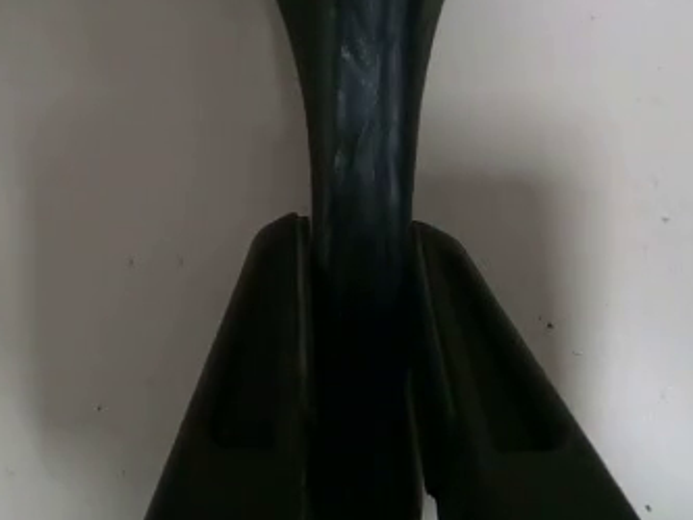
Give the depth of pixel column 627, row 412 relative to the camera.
Roughly 14.7 cm.

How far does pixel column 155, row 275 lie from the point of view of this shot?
That's 13.9 cm.

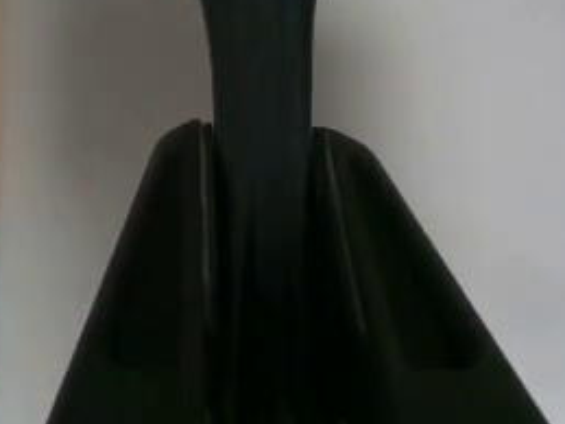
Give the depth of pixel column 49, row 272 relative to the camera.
Roughly 23.8 cm.

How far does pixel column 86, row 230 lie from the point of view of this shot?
That's 24.0 cm.

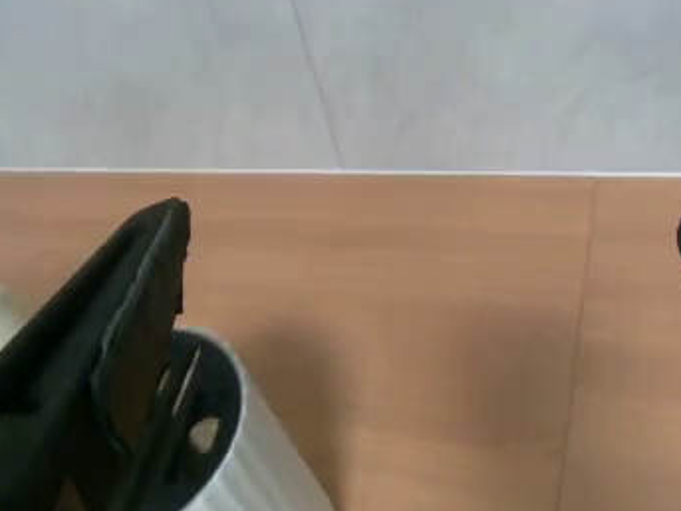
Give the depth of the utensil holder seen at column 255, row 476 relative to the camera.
Roughly 35.3 cm.

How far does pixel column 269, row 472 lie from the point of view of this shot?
That's 36.6 cm.

